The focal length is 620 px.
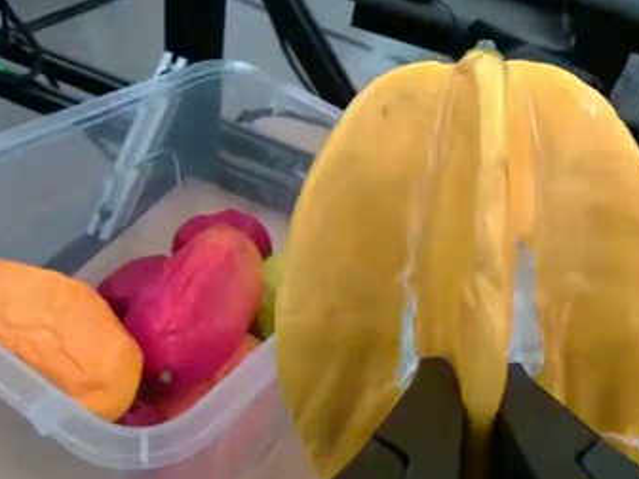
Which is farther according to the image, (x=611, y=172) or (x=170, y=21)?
(x=170, y=21)

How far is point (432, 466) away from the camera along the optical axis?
0.065 meters

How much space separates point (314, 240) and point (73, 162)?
12.71 inches

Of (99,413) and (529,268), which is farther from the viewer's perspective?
(99,413)

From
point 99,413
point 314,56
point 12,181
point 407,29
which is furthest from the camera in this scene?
point 407,29

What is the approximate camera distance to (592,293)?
105mm

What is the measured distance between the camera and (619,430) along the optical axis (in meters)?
0.107

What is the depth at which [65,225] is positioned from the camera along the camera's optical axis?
0.430 m

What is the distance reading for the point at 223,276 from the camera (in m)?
0.348

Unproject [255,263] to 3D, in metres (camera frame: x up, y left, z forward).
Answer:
(-0.014, 0.035, 0.368)

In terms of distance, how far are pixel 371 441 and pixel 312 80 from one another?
16.72 inches

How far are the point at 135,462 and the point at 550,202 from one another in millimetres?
173

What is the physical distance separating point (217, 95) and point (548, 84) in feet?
1.302

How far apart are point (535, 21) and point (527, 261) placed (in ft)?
2.832

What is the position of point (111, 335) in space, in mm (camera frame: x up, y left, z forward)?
(-43, 91, 287)

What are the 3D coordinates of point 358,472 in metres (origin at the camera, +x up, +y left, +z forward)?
(-0.025, -0.004, 0.065)

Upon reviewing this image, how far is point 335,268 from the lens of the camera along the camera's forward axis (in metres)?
0.112

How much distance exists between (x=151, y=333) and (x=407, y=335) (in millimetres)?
236

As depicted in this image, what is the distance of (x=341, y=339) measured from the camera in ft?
0.370

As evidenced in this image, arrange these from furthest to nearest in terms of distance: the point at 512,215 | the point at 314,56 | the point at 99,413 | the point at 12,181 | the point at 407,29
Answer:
1. the point at 407,29
2. the point at 314,56
3. the point at 12,181
4. the point at 99,413
5. the point at 512,215

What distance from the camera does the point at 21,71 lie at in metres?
0.643

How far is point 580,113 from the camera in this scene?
0.105 metres

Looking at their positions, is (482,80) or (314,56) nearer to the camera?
(482,80)
